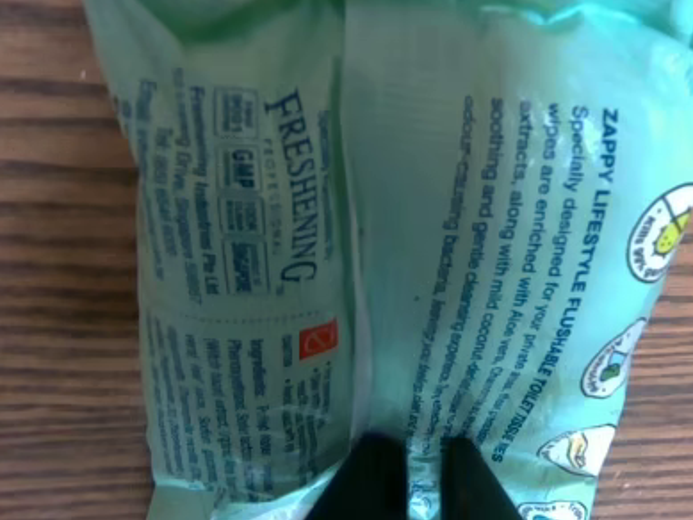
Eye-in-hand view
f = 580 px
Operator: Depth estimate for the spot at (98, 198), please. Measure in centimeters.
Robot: 9.4 cm
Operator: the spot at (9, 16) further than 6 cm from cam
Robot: yes
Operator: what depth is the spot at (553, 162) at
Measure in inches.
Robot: 2.8 in
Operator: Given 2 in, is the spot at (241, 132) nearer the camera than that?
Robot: no
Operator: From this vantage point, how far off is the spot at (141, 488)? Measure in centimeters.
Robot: 11.5 cm
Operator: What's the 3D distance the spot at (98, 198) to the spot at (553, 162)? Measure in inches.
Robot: 2.7 in
